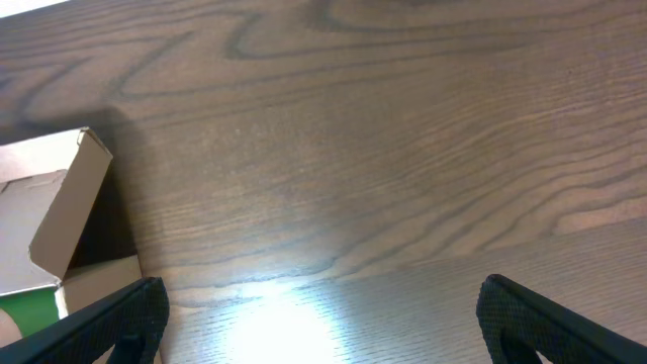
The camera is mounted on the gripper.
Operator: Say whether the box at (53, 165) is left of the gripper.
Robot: Yes.
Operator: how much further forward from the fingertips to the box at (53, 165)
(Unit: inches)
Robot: About 9.2 inches.
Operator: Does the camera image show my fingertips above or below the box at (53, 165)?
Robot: Below.
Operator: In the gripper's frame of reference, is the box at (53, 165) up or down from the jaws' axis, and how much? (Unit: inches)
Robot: Down 2.0 inches.
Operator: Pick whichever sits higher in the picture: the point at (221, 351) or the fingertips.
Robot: The fingertips.
